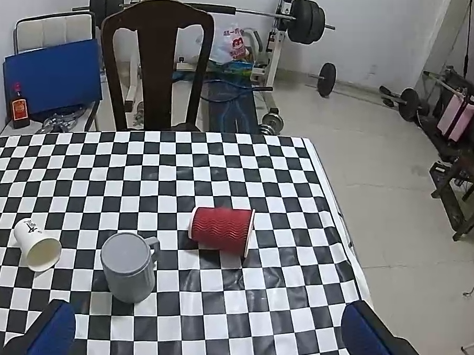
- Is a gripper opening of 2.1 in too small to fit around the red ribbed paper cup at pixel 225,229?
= Yes.
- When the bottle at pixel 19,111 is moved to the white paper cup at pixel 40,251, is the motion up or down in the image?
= down
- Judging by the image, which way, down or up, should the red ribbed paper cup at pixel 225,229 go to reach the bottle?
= up
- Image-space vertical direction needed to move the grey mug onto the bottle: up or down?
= up
